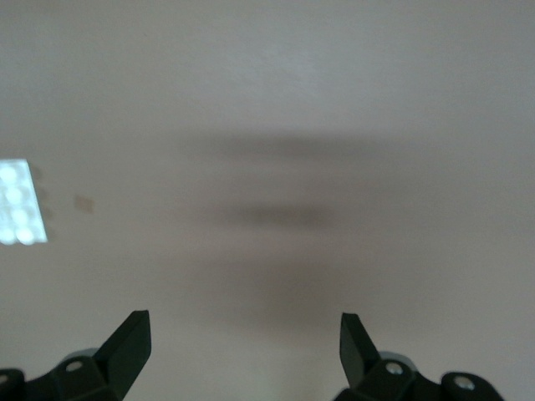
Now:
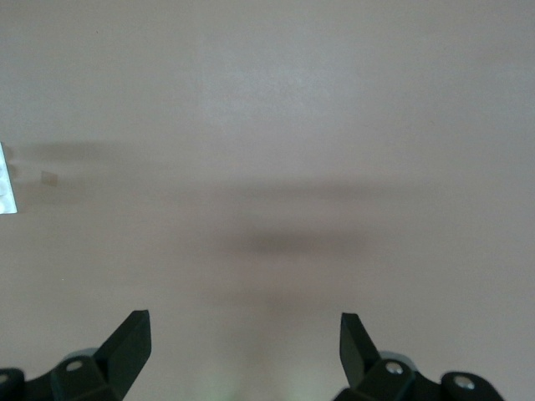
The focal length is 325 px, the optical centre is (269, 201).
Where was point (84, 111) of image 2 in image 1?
[126, 128]
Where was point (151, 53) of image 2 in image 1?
[210, 61]
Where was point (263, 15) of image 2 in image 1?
[353, 18]
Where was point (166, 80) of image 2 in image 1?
[227, 94]
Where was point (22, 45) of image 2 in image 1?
[52, 46]
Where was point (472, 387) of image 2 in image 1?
on the gripper
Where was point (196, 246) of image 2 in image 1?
[252, 283]
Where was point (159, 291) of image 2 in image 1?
[206, 328]
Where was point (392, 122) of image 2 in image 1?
[496, 154]
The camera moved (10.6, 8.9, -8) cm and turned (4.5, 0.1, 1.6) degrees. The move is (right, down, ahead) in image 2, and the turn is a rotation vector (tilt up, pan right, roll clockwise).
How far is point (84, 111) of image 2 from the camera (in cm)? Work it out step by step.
In image 1: (126, 128)
Lens distortion: small
Without the rotation = (126, 128) rotated by (-4.5, -0.1, -1.6) degrees = (126, 158)
Disparity in y = 158 - 111 = 47 px
Pixels from centre = 158 - 201 = -43 px
Depth = (focal length × move down - pixels from centre × move ahead) / disparity = (325 × 8.9 - (-43) × (-8)) / 47 = (2892.5 - 344) / 47 = 2548.5 / 47 = 54.2 cm
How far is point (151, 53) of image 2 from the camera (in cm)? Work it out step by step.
In image 1: (210, 61)
Lens distortion: small
Without the rotation = (210, 61) rotated by (-4.5, -0.1, -1.6) degrees = (208, 92)
Disparity in x = 208 - 151 = 57 px
Pixels from centre = 208 - 269 = -61 px
Depth = (focal length × move right - pixels from centre × move ahead) / disparity = (325 × 10.6 - (-61) × (-8)) / 57 = (3445 - 488) / 57 = 2957 / 57 = 51.9 cm
